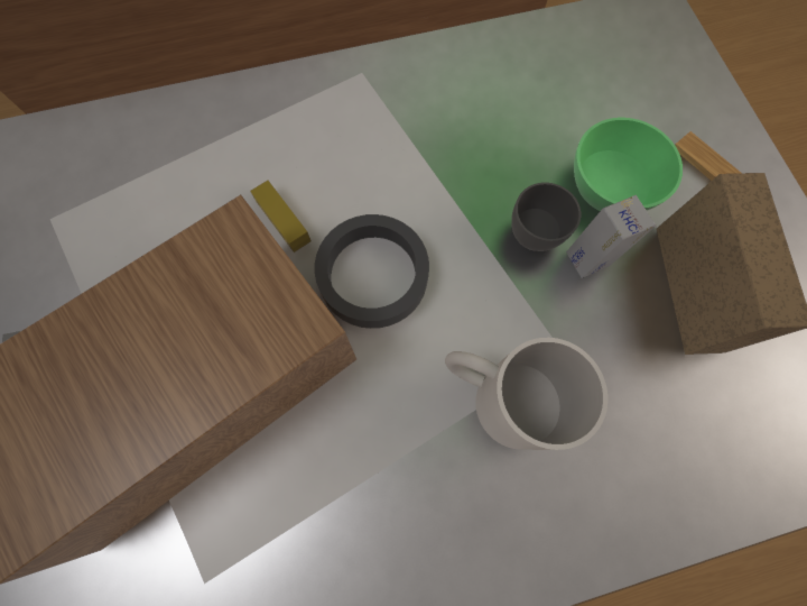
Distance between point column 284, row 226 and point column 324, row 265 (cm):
5.5
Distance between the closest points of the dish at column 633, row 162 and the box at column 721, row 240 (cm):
1.3
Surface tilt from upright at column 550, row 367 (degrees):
0
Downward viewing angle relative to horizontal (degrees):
72
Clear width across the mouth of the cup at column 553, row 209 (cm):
5.2
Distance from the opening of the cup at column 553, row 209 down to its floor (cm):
3.3
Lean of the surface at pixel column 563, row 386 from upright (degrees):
0
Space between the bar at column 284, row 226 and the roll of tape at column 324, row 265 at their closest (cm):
1.8
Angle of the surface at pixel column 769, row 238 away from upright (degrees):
90
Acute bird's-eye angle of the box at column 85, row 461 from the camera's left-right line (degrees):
38
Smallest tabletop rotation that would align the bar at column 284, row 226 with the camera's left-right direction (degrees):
53
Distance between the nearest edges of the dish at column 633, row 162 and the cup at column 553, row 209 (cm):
2.3
